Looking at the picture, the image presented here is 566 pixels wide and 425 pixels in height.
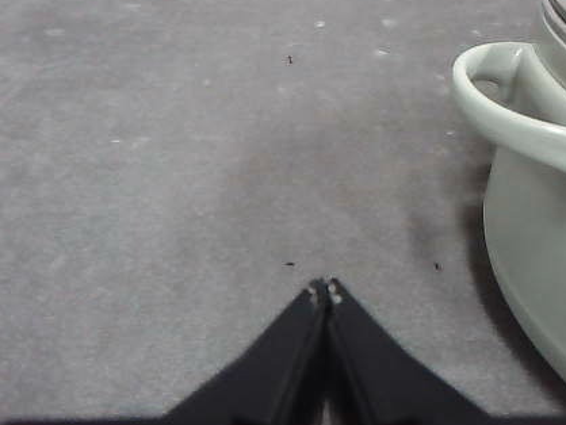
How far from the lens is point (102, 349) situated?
0.28 m

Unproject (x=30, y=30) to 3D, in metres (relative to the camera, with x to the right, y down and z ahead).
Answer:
(-0.228, -0.166, 0.568)

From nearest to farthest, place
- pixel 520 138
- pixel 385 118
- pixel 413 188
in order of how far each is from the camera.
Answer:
pixel 520 138, pixel 413 188, pixel 385 118

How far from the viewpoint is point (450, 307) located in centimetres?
28.6

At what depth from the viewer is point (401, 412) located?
8.0 cm

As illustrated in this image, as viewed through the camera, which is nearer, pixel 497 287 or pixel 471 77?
pixel 471 77

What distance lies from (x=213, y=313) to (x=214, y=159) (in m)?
0.13

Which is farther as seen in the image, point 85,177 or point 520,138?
point 85,177

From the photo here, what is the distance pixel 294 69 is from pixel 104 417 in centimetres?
32.2

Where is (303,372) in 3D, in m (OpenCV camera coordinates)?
(0.003, 0.025, 0.097)

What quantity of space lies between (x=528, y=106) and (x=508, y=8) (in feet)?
1.43

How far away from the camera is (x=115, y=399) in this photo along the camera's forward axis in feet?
0.84

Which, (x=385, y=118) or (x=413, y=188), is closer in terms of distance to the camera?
(x=413, y=188)

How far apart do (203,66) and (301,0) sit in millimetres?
180

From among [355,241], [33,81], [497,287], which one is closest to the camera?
[497,287]

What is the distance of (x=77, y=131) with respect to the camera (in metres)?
0.42

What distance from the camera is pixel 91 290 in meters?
0.30

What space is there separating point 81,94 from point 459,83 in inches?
13.42

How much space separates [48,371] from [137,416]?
0.05 metres

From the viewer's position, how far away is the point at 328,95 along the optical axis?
0.46 metres

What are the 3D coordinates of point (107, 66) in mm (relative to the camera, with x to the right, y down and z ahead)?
(-141, -118, 503)

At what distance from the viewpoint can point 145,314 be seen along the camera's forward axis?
29.0 cm

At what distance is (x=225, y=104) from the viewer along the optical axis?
449 millimetres
